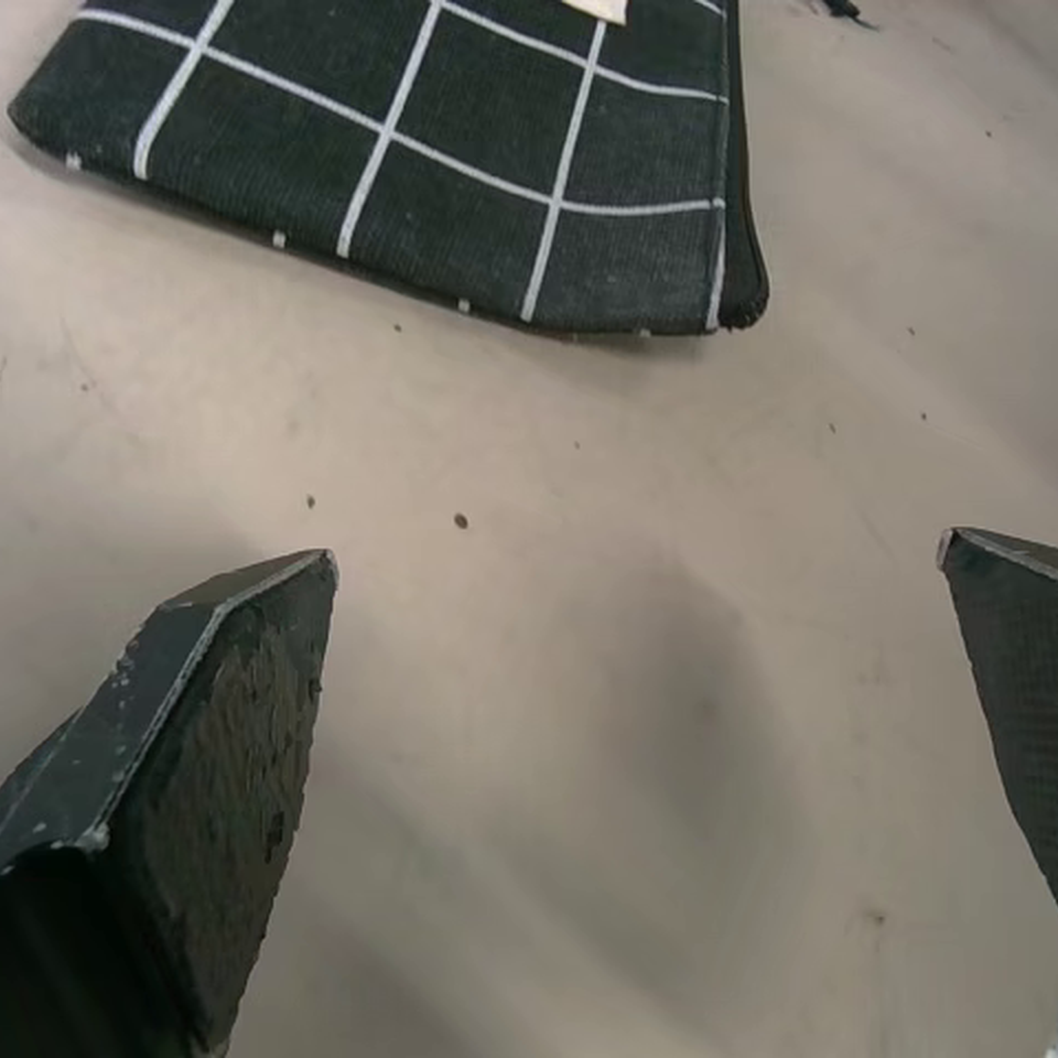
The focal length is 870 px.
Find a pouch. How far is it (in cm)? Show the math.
Pixel: (430, 155)
Endpoints: (80, 167), (748, 167)
Span in the image = 748 - 80 = 668 px
True span ~ 12.0 cm
Depth = focal length * true span / span in the image = 870 * 12.0 / 668 = 15.6 cm
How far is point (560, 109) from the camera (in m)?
0.166
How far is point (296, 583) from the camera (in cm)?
8.6
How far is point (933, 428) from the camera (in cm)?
17.0
